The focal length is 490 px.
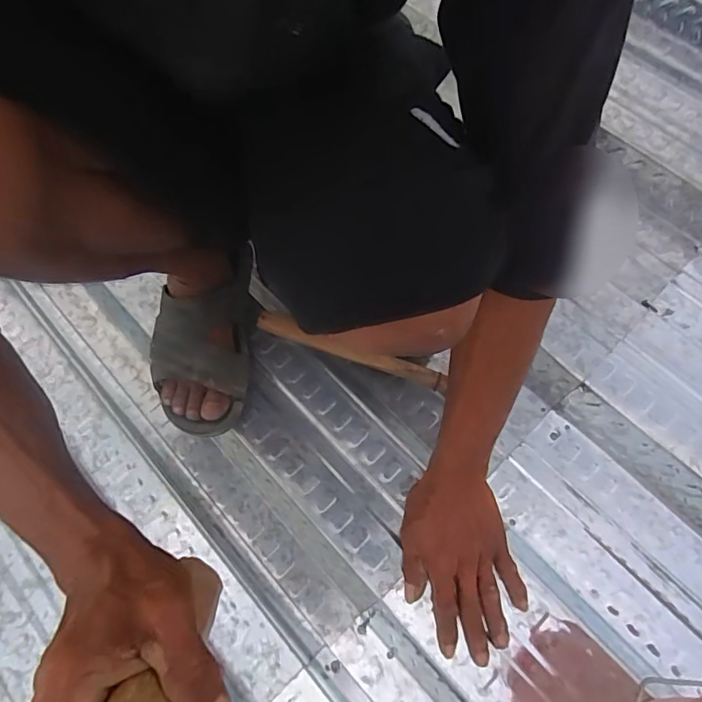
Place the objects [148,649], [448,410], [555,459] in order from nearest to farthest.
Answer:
1. [148,649]
2. [448,410]
3. [555,459]

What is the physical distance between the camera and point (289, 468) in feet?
1.790

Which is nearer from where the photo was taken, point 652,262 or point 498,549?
point 498,549

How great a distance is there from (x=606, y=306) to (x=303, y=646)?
1.694ft

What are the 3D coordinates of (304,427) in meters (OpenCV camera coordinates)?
(-0.054, 0.087, 0.561)

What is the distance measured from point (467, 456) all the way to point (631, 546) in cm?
24.5

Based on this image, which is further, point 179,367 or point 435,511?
point 179,367

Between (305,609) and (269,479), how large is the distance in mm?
146

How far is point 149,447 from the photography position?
1.967ft

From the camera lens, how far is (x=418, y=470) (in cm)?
53.6

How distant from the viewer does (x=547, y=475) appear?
57.3cm

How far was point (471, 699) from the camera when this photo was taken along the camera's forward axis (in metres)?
0.457

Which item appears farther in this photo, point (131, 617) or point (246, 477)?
point (246, 477)

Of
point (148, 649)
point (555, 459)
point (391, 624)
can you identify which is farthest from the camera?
point (555, 459)

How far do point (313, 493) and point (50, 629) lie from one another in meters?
0.295

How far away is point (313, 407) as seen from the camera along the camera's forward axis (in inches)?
22.33

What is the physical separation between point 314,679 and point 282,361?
34.0 cm

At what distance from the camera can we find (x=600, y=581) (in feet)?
1.737

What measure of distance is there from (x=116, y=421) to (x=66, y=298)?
208 mm

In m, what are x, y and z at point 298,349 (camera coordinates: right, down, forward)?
(-0.065, -0.002, 0.600)

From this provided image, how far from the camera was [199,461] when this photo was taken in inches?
23.71

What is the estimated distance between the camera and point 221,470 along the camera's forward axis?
1.966 ft

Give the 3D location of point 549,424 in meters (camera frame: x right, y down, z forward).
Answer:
(0.242, 0.089, 0.596)
